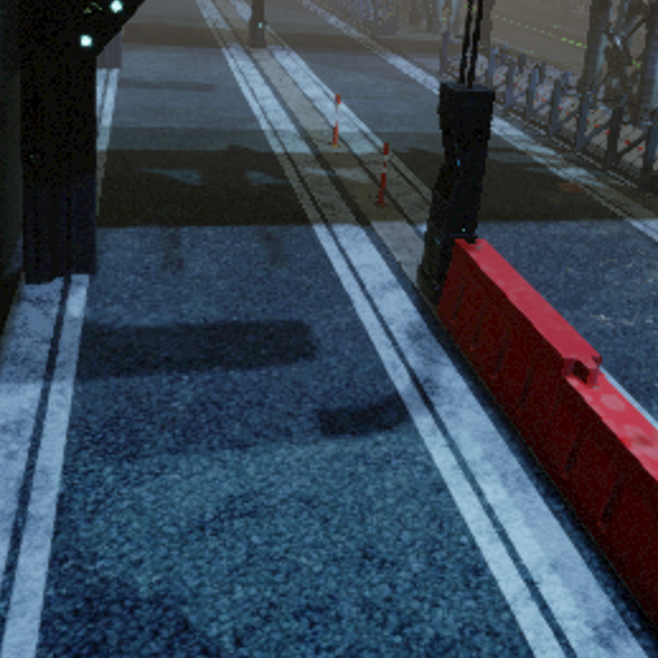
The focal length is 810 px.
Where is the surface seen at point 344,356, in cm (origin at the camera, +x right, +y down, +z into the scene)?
(18, 21, 827)

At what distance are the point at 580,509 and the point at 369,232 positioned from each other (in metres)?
5.80

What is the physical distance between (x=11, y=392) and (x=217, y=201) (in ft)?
16.8

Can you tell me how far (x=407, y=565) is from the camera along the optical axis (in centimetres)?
593

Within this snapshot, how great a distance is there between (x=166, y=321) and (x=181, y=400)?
1.44 meters

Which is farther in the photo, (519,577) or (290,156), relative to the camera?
(290,156)

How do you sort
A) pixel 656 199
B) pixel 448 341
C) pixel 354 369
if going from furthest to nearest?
1. pixel 656 199
2. pixel 448 341
3. pixel 354 369

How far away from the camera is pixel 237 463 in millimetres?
6777

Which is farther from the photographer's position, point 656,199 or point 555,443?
point 656,199

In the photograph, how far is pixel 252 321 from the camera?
880cm

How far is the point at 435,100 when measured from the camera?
63.9 ft

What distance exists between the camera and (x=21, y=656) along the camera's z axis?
5238 mm

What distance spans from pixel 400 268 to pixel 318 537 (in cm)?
477

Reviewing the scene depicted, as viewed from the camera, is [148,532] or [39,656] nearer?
[39,656]

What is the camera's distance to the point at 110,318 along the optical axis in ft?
28.5

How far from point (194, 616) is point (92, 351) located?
3311 mm

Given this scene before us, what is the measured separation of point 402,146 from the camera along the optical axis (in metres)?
15.4

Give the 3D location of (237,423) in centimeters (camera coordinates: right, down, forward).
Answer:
(-73, 71, 724)

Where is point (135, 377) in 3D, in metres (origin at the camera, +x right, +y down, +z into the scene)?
(-1.69, 0.35, 7.76)

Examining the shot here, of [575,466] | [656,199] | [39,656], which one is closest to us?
[39,656]

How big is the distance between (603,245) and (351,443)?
20.0 ft

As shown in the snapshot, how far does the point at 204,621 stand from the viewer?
5.48 metres

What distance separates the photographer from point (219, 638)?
5.38 m
